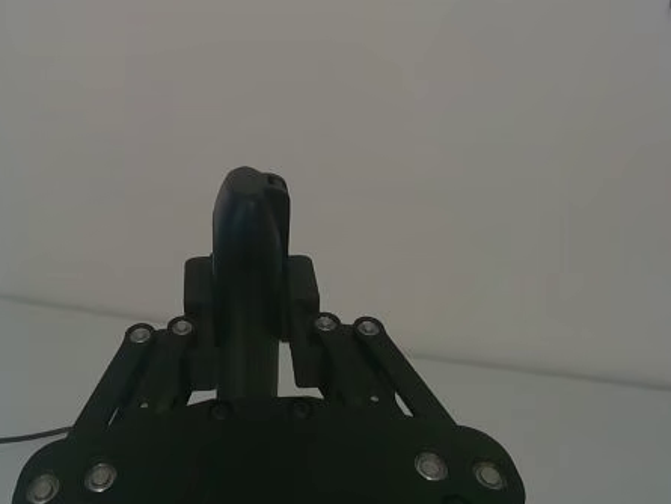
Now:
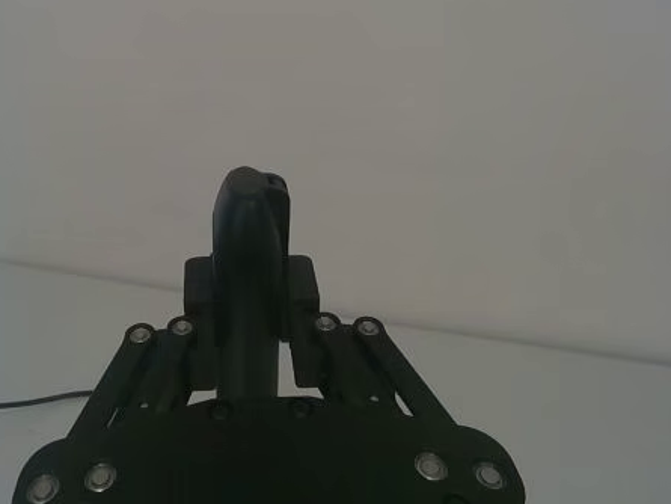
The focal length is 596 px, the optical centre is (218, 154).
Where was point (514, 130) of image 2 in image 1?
[498, 159]
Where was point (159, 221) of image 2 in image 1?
[156, 252]
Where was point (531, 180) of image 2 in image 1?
[516, 206]
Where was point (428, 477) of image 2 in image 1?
on the gripper
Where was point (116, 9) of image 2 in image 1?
[113, 48]
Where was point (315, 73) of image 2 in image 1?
[307, 107]
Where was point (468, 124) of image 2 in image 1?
[453, 154]
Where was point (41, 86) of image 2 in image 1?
[39, 123]
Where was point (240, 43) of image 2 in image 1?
[233, 79]
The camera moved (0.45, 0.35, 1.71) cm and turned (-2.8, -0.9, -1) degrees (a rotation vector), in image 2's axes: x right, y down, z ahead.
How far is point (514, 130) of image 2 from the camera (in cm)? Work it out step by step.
Same point in image 1: (498, 159)
Lens distortion: small
With the camera's turn undone = (498, 159) rotated by (2.8, 0.9, 1) degrees = (510, 135)
Parallax in y = 135 - 130 = 5 px, too small to triangulate
Depth by eye: about 44.7 cm
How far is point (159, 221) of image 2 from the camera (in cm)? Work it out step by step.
Same point in image 1: (156, 252)
Lens distortion: small
With the camera's turn undone = (156, 252) rotated by (2.8, 0.9, 1) degrees = (164, 221)
Parallax in x = 164 - 159 = 5 px, too small to triangulate
Depth by eye: about 64.7 cm
